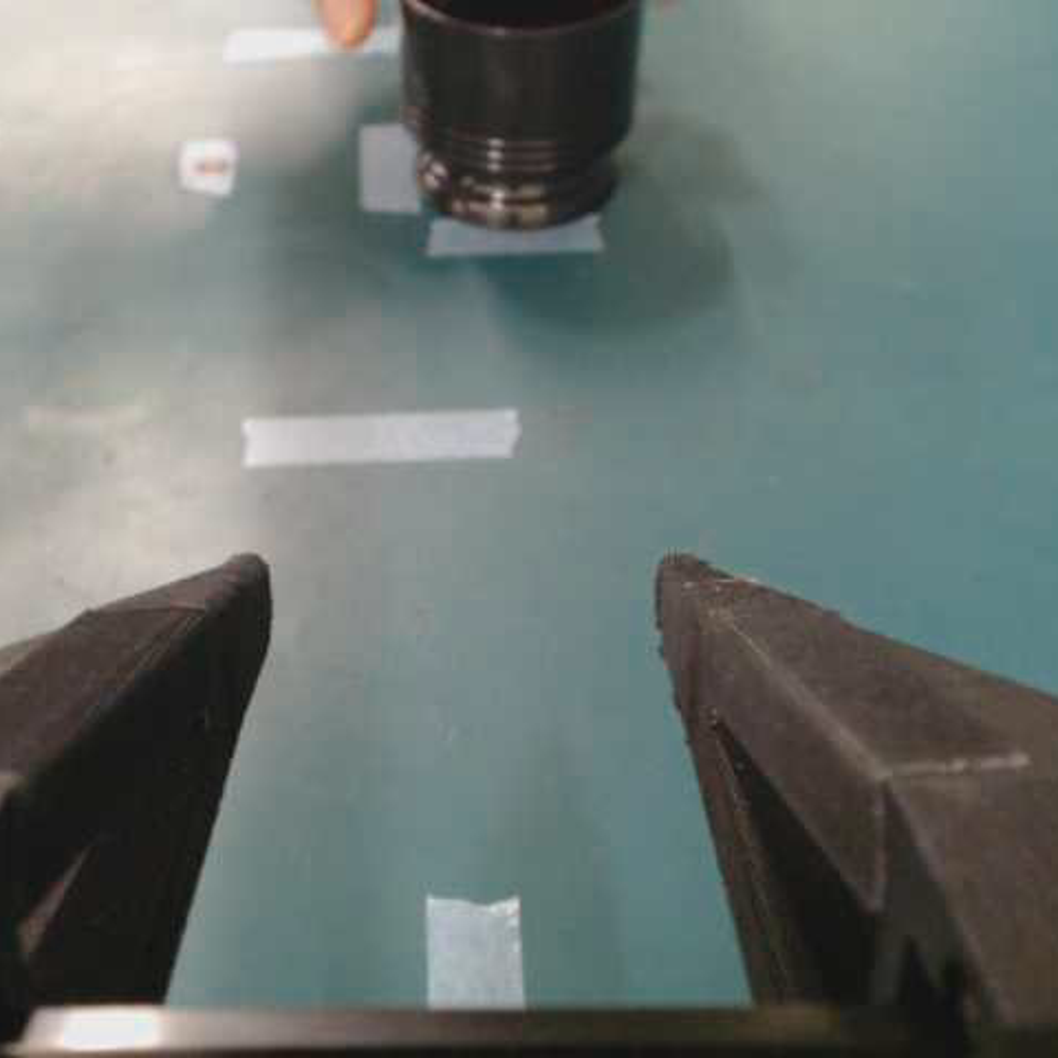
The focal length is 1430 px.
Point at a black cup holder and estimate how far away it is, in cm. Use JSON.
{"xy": [519, 100], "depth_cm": 40.8}
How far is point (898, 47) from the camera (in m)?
0.511
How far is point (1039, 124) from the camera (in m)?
0.477
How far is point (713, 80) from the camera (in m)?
0.495
